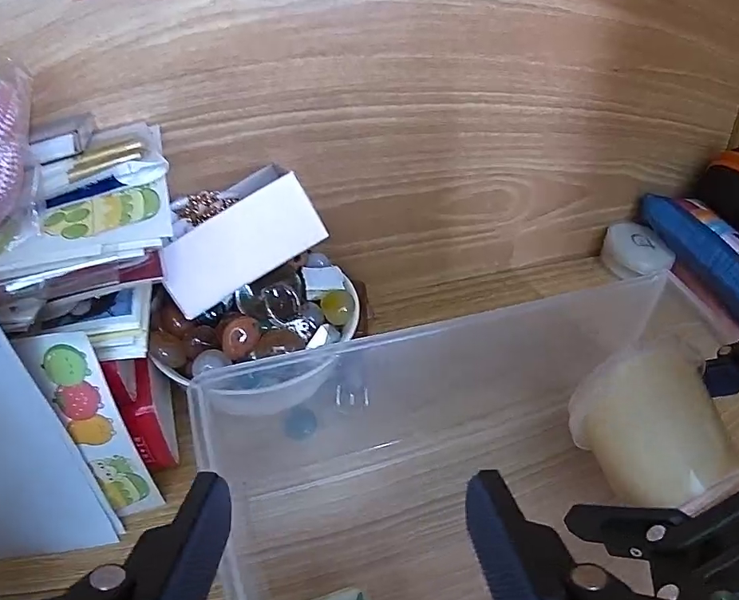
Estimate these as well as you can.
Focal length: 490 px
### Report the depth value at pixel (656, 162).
36.5 centimeters.

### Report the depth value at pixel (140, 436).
18.8 centimeters.

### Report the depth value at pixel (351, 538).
20.1 centimeters.

